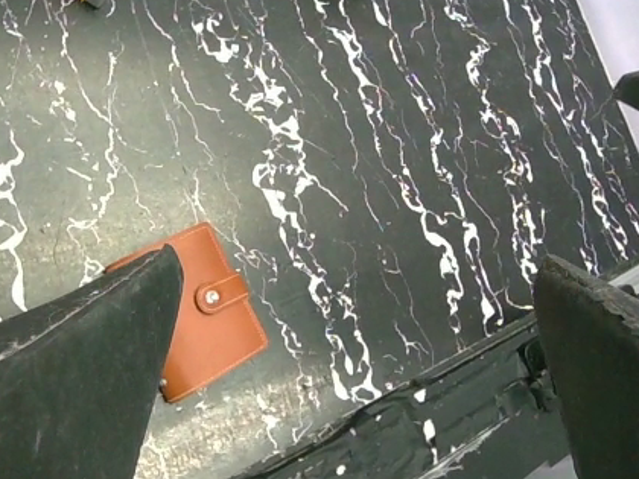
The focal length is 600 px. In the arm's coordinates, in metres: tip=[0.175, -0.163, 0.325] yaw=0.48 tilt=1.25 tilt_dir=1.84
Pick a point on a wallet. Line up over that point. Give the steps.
Wallet: at (218, 335)
Going straight down, the gripper lands at: (114, 338)
Error right in the image: about 0.065 m
Error up in the image: about 0.004 m
Image right, in the arm's axes = (cos(yaw), sin(yaw)) = (cos(0.48), sin(0.48)) = (0.887, 0.462)
Image up, in the arm's axes = (-sin(yaw), cos(yaw)) = (-0.462, 0.887)
Move = error right * image right + error up * image up = 0.065 * (0.887, 0.462) + 0.004 * (-0.462, 0.887) = (0.056, 0.034) m
Target = tip + move = (0.175, -0.163) + (0.056, 0.034) = (0.231, -0.129) m
Length of the move = sqrt(0.056^2 + 0.034^2) = 0.066 m
Lined up to begin with (within 0.02 m)? 0.066 >= 0.02, so no
